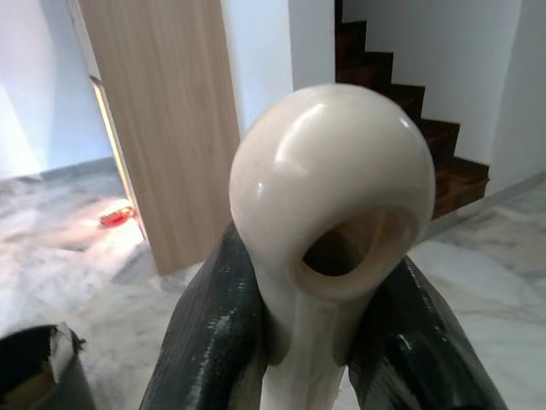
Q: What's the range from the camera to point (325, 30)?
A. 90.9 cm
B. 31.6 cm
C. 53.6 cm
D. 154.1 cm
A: A
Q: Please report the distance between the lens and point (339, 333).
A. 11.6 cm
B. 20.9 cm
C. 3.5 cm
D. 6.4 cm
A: D
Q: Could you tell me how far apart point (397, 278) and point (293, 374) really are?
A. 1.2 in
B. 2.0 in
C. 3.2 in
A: A
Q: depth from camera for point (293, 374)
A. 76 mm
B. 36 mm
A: A
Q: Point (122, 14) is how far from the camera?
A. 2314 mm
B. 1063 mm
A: B
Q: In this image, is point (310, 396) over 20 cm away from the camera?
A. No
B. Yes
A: A
